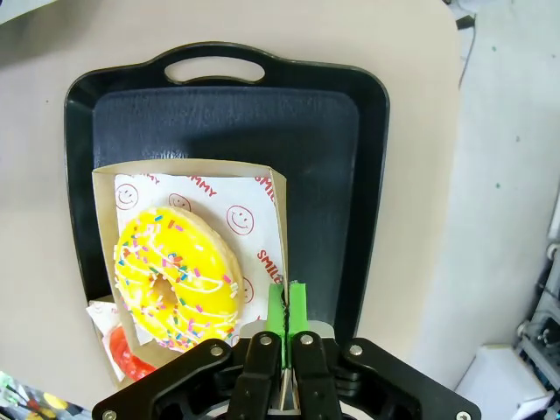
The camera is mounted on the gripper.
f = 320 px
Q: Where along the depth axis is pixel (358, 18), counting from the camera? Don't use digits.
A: Twenty-four centimetres
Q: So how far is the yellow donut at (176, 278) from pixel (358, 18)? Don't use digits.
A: Twenty-five centimetres
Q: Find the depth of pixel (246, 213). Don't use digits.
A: Sixteen centimetres
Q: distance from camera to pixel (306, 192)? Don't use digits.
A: Twenty-eight centimetres
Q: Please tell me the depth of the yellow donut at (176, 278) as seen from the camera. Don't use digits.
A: Sixteen centimetres
